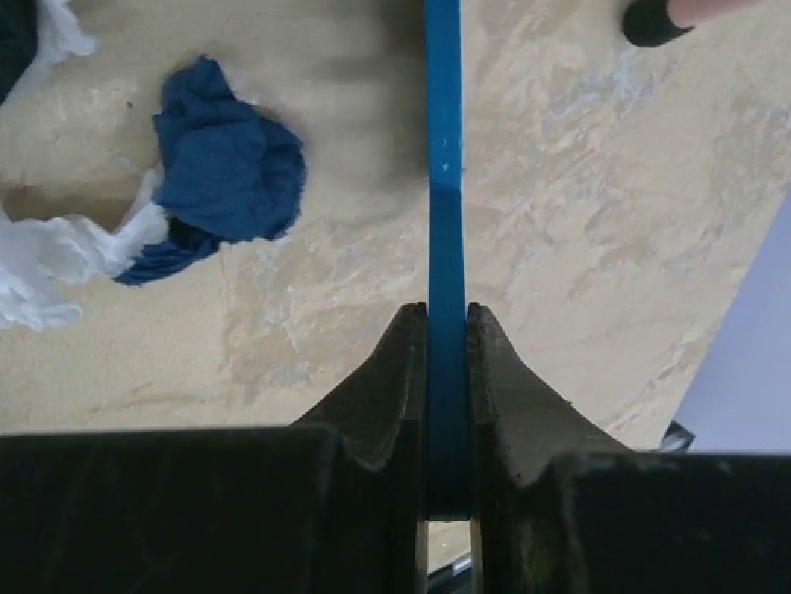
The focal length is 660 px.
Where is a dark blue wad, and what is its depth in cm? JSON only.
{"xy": [225, 168], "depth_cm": 17.6}
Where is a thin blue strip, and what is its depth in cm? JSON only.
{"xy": [444, 140], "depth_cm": 14.5}
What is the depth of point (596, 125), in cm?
29.2
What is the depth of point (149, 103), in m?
0.17
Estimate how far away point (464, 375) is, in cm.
10.1
